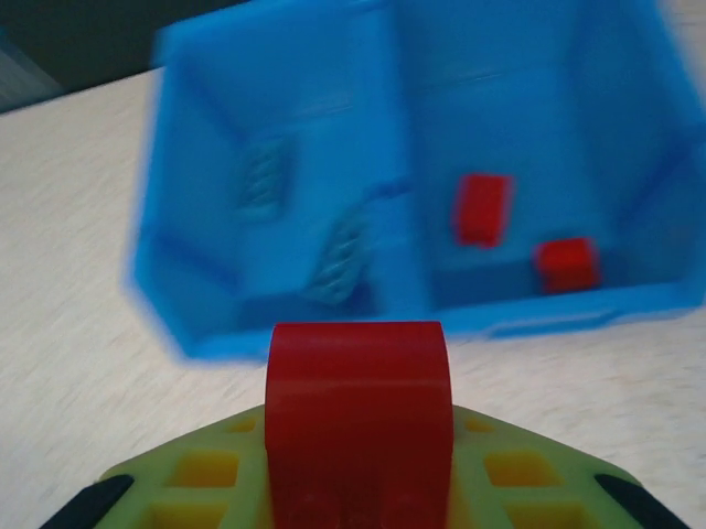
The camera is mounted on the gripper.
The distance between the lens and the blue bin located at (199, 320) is 286 millimeters.
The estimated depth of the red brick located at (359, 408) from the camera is 70 millimeters.
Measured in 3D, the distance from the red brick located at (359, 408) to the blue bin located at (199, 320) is 241 millimeters.
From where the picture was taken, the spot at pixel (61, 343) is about 377 millimeters away.
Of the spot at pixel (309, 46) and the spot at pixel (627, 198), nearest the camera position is the spot at pixel (627, 198).
